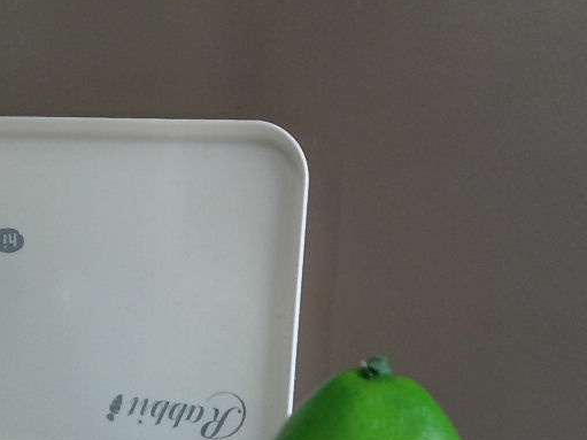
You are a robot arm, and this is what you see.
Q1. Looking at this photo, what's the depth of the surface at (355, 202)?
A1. 30.2 centimeters

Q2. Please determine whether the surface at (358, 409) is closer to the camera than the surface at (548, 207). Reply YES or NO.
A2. YES

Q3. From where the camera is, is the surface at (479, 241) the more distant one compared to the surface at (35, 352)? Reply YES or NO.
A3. NO

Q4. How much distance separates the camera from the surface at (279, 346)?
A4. 30.2 centimeters

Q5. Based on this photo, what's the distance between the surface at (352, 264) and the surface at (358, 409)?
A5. 18.1 centimeters

